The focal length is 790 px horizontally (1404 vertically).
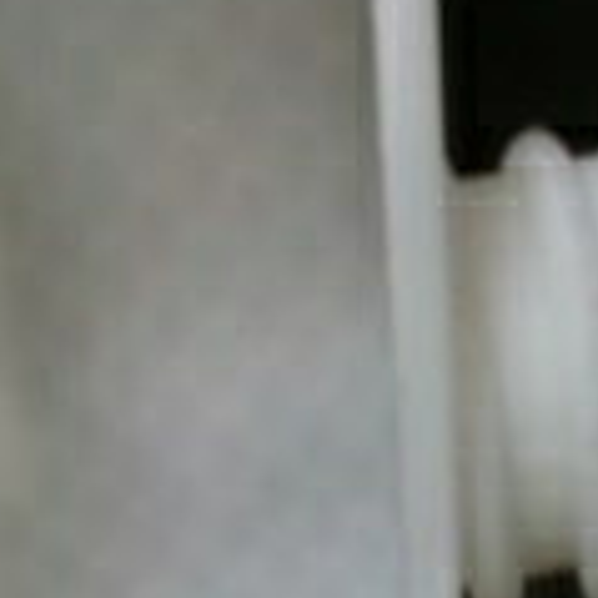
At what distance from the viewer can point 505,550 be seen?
0.063 meters

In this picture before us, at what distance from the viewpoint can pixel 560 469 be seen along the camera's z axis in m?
0.061

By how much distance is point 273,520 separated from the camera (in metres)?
0.103

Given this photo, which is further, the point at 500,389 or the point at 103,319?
the point at 103,319

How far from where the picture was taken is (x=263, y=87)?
9.4cm

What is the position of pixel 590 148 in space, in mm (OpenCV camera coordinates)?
(35, -10, 93)

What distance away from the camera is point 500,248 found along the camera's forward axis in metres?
0.062

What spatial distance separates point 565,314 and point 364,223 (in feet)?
0.126

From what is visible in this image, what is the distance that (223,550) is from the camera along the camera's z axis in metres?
0.104

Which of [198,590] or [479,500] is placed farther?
[198,590]

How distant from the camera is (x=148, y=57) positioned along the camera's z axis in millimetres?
95

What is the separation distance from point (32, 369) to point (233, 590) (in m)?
0.029

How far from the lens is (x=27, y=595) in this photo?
10.8 cm

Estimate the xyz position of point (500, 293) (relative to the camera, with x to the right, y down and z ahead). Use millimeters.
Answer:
(16, 0, 62)

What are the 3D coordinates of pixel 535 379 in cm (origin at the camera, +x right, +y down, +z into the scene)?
(1.8, 0.4, 6.0)

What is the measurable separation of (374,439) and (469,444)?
39 mm

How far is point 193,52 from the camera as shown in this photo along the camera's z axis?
9.4 centimetres

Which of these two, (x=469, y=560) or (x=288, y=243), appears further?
(x=288, y=243)

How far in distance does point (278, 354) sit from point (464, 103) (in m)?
0.028

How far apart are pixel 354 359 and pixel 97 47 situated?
0.036 meters
